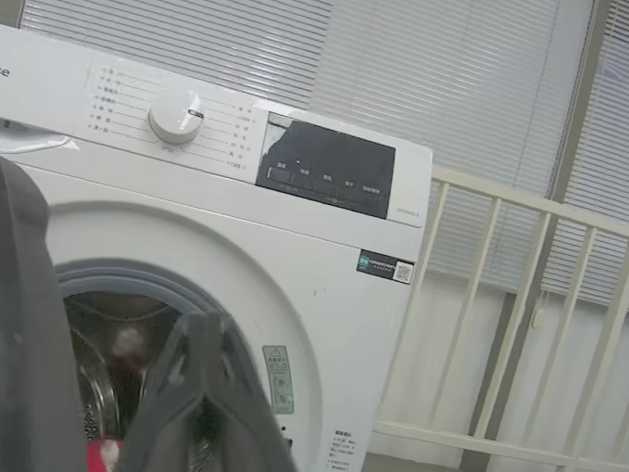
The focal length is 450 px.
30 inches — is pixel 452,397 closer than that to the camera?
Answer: nope
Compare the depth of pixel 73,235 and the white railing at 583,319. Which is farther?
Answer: the white railing at 583,319
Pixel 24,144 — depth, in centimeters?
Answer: 37.0 centimeters
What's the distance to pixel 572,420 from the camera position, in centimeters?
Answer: 155.0 centimeters
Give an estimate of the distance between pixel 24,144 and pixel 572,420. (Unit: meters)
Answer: 1.717 meters
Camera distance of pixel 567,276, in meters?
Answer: 1.553 meters
